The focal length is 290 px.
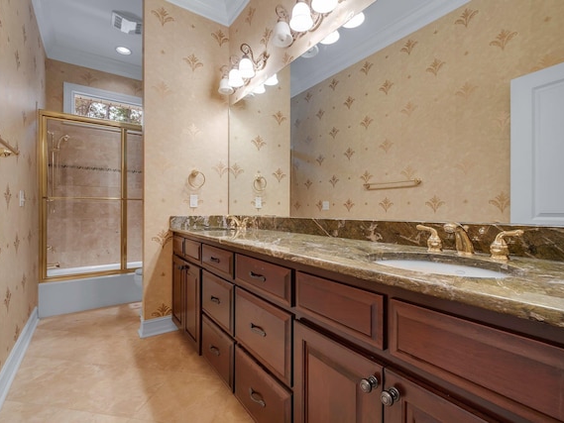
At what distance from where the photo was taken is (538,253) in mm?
838

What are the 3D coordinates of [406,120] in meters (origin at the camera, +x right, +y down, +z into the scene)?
(0.52, -0.38, 1.19)

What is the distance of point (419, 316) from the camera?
593 millimetres

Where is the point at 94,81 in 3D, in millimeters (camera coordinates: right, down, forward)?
(-2164, -1503, 3413)

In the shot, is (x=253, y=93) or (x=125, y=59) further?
(x=125, y=59)

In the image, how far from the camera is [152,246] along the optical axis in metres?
2.23

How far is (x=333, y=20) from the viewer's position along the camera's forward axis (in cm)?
156

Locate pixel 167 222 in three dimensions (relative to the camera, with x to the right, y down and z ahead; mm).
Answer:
(-892, 85, 2278)

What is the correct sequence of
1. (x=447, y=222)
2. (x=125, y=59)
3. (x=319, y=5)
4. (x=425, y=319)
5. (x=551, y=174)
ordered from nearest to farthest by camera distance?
(x=425, y=319) → (x=551, y=174) → (x=447, y=222) → (x=319, y=5) → (x=125, y=59)

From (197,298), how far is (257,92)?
158 cm

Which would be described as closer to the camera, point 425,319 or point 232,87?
point 425,319

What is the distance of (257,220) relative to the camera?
224 centimetres

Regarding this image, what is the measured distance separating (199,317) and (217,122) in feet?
5.21

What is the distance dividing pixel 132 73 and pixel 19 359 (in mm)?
3147

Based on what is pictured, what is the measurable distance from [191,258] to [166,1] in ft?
6.48

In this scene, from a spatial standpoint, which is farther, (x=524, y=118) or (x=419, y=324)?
(x=524, y=118)

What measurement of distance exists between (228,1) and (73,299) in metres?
2.98

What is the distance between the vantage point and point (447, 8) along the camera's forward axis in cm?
105

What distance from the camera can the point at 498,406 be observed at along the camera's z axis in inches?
19.0

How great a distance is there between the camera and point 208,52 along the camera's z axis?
2.46 meters

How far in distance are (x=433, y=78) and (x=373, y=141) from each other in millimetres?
337

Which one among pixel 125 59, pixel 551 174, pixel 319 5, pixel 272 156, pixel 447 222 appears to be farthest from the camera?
pixel 125 59

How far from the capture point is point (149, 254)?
2215mm
